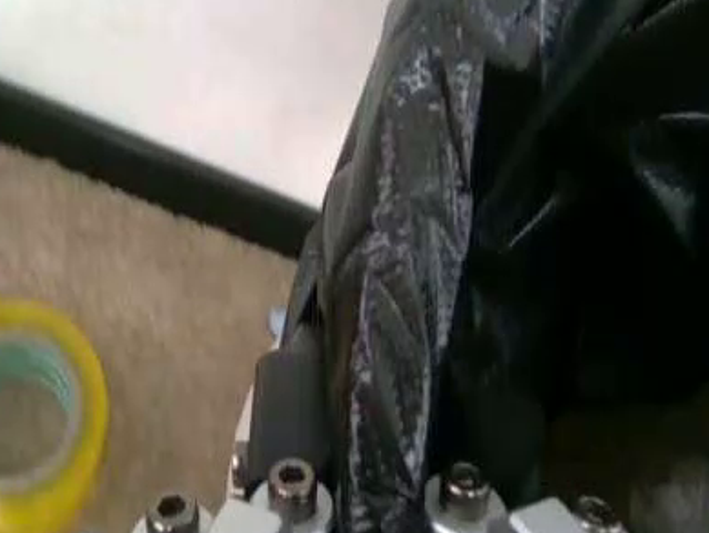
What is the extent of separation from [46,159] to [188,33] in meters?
0.170

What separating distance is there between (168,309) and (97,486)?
0.431ft

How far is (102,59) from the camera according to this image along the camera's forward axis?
43.9 centimetres

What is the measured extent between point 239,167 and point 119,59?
11.7cm

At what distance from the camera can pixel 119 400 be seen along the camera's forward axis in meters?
0.435

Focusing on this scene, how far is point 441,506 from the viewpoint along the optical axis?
0.306ft

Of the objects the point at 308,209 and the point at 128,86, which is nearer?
the point at 128,86

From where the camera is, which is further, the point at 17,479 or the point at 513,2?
the point at 17,479

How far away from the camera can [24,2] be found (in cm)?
40.9

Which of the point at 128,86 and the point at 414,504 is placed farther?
the point at 128,86

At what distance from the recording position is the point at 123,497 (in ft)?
1.323

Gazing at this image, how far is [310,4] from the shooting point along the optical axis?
41.8cm

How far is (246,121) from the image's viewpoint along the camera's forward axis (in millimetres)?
477

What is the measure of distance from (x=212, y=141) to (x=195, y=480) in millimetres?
209

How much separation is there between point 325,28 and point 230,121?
0.100 metres

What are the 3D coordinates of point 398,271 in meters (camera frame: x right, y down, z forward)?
(0.007, 0.001, 0.099)

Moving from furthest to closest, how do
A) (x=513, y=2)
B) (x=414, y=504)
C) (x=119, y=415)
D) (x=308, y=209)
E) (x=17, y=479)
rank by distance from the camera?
(x=308, y=209)
(x=119, y=415)
(x=17, y=479)
(x=513, y=2)
(x=414, y=504)

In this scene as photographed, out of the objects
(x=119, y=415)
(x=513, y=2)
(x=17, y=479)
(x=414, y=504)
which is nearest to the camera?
(x=414, y=504)

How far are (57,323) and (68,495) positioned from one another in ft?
0.315

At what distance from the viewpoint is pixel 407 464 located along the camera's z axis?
92 millimetres

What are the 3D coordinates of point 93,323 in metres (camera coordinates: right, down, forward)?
(-0.211, 0.034, 0.455)

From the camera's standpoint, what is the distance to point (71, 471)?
36.1 centimetres

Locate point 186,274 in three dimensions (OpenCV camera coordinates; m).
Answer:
(-0.149, 0.006, 0.512)
